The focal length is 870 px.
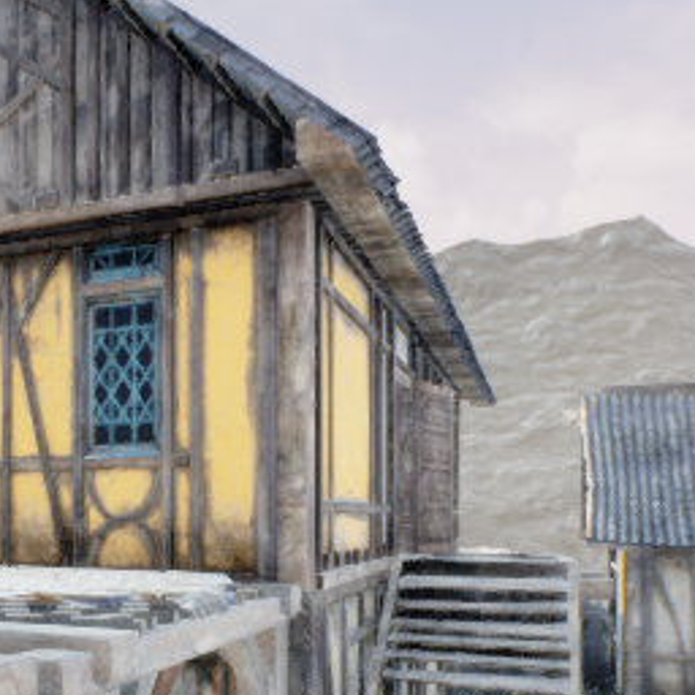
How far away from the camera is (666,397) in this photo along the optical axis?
61.8 ft

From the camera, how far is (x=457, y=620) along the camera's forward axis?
30.7 ft

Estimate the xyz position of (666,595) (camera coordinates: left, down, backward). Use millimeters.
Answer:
(-5440, 4446, -16279)

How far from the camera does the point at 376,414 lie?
9387 millimetres

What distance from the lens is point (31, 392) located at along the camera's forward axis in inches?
279

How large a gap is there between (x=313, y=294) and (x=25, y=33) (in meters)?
3.28

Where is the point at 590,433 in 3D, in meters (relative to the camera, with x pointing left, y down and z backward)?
(-4.54, 1.80, -18.37)

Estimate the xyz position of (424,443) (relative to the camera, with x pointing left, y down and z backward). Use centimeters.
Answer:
(-93, 128, -1164)

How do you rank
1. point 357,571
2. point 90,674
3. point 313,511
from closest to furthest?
1. point 90,674
2. point 313,511
3. point 357,571

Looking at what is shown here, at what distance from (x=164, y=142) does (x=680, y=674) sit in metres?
13.7

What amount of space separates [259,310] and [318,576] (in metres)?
2.09

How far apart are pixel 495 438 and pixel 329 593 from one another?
70324mm

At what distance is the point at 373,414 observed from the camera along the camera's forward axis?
906cm

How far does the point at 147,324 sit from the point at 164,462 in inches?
44.7

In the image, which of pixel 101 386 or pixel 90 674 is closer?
pixel 90 674

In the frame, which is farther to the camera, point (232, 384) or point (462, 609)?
point (462, 609)

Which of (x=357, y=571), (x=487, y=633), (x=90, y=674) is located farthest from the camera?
(x=487, y=633)

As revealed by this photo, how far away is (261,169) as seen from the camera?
6.74 m

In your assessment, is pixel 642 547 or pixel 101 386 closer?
pixel 101 386

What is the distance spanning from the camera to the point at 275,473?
6548 mm

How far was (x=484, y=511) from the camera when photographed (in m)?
57.3

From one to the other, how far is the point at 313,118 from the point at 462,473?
61748mm

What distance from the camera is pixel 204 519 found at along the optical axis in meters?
6.60
